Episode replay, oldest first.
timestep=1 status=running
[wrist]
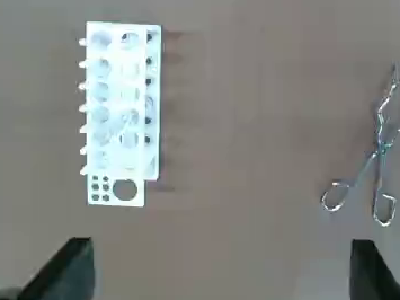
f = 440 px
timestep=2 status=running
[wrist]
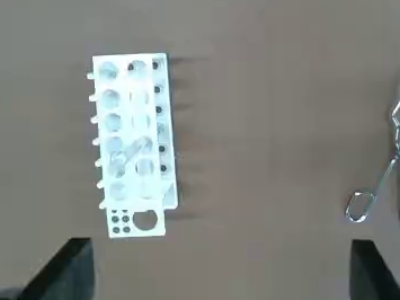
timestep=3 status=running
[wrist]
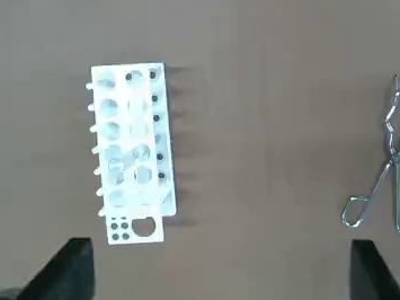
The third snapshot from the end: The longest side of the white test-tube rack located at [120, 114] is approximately 22.2 centimetres.
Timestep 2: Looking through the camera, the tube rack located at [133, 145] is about 52.0 centimetres away.
